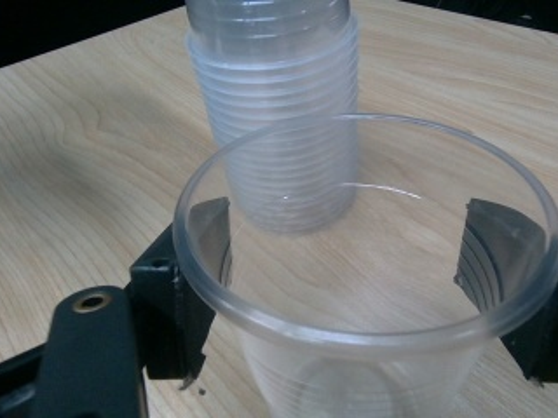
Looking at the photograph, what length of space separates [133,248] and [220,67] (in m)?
0.11

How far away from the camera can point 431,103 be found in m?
0.27

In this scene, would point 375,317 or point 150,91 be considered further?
point 150,91

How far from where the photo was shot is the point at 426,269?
168mm

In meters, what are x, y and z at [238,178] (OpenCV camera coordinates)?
(-0.011, -0.009, 0.109)

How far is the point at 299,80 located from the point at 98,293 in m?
0.10

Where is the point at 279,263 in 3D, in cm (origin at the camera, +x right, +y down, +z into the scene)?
(0.1, 2.7, 18.4)

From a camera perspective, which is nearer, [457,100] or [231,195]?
[231,195]

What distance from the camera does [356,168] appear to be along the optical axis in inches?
5.64

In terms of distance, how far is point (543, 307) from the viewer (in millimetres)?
65

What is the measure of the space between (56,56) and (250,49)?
0.38 metres

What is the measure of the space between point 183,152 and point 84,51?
24.6cm

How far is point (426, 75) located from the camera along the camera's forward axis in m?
0.30

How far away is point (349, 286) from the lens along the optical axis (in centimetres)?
17.1

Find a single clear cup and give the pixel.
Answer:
[358, 366]

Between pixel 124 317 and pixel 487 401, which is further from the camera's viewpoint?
pixel 487 401

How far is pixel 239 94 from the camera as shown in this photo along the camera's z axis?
5.62 inches

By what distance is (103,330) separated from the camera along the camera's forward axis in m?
0.06
